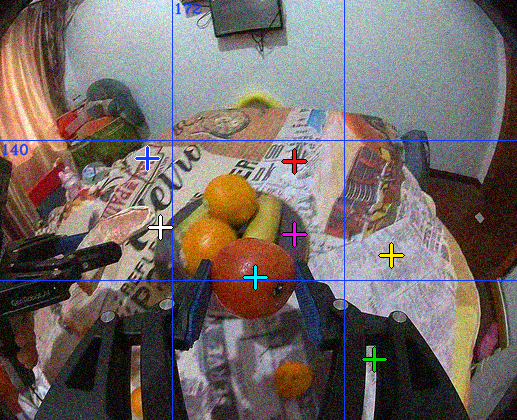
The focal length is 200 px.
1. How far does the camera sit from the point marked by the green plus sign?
13.5 centimetres.
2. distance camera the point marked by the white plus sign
29.6 centimetres.
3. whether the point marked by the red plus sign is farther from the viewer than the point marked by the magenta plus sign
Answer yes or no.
Yes.
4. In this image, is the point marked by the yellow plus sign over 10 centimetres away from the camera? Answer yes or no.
Yes.
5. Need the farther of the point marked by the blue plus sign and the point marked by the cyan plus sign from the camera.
The point marked by the blue plus sign.
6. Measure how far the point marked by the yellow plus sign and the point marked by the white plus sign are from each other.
33.3 centimetres.
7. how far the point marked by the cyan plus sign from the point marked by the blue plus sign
47.3 centimetres.
